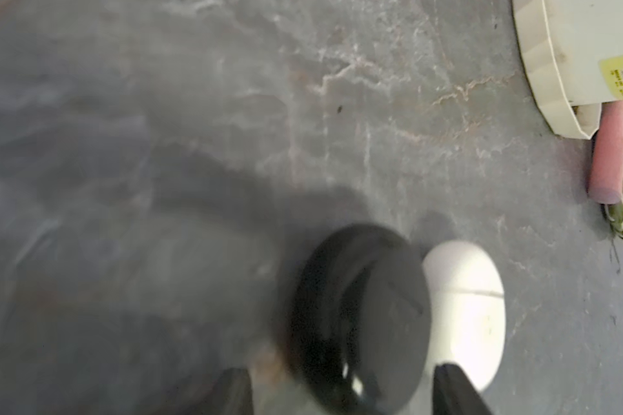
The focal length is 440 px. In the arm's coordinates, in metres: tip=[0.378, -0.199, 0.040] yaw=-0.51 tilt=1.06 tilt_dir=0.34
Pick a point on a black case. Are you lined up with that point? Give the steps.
Black case: pixel (360, 321)
Going straight down, the gripper lands at: (269, 377)
Gap right in the picture ≈ 0.012 m
Gap up in the picture ≈ 0.013 m
Picture right, in the arm's axes = (cos(yaw), sin(yaw)) = (cos(-0.51), sin(-0.51)) = (0.873, -0.488)
Picture up, in the arm's axes = (-sin(yaw), cos(yaw)) = (0.488, 0.873)
Move = gap right × picture right + gap up × picture up = 0.012 × (0.873, -0.488) + 0.013 × (0.488, 0.873) = (0.017, 0.005) m
Goal = tip + move = (0.378, -0.199) + (0.017, 0.005) = (0.395, -0.194) m
Distance to move = √(0.017² + 0.005²) = 0.018 m
Lined up (within 0.02 m)? 0.018 < 0.02, so yes
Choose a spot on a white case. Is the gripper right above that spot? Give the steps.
White case: pixel (467, 311)
Going straight down, the gripper lands at: (269, 377)
Gap right in the picture ≈ 0.070 m
Gap up in the picture ≈ 0.010 m
Picture right, in the arm's axes = (cos(yaw), sin(yaw)) = (cos(-0.51), sin(-0.51)) = (0.873, -0.488)
Picture up, in the arm's axes = (-sin(yaw), cos(yaw)) = (0.488, 0.873)
Move = gap right × picture right + gap up × picture up = 0.070 × (0.873, -0.488) + 0.010 × (0.488, 0.873) = (0.066, -0.025) m
Goal = tip + move = (0.378, -0.199) + (0.066, -0.025) = (0.444, -0.224) m
Distance to move = √(0.066² + (-0.025)²) = 0.071 m
Lined up (within 0.02 m)? 0.071 ≥ 0.02, so no
